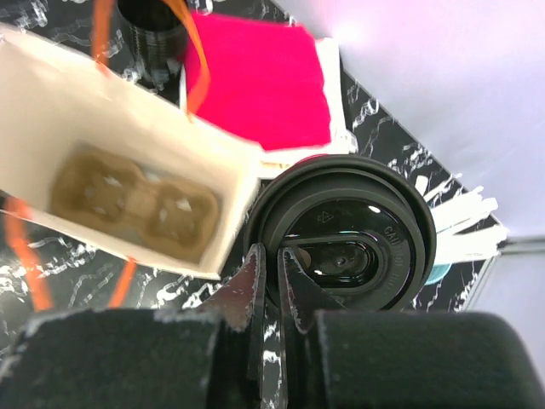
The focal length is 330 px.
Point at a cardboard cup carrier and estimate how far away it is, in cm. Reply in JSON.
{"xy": [137, 200], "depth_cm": 45.7}
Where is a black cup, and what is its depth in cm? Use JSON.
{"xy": [154, 20], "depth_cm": 46.6}
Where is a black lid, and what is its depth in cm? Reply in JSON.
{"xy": [349, 243], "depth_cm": 14.5}
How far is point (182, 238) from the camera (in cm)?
47.0
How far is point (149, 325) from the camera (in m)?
0.03
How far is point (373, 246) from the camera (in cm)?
14.2
